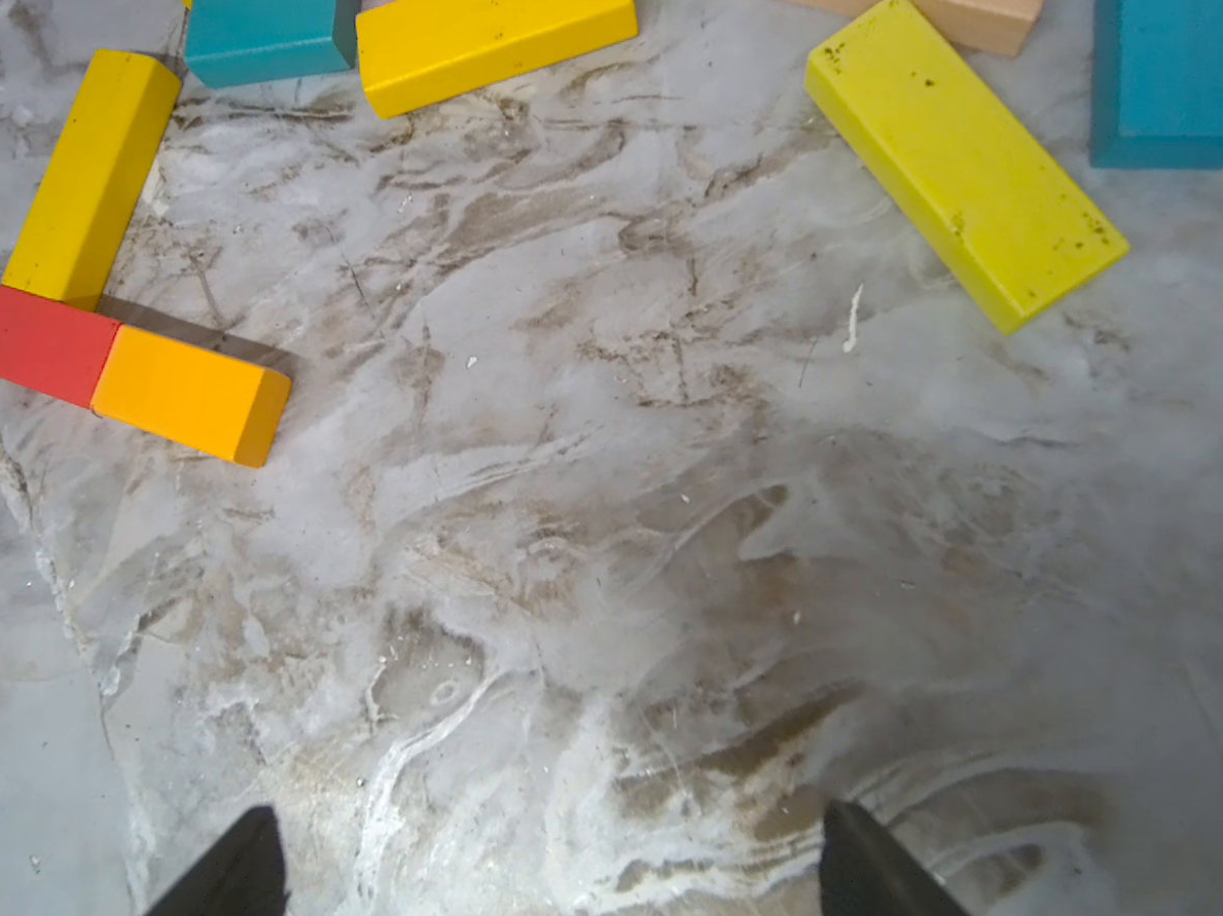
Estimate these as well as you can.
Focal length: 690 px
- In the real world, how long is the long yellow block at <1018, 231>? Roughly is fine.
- Around 9 cm, longest side.
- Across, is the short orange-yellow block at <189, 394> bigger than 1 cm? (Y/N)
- Y
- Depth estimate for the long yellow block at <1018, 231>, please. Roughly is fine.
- It's about 17 cm away.
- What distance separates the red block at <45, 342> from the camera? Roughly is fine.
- That's 24 cm.
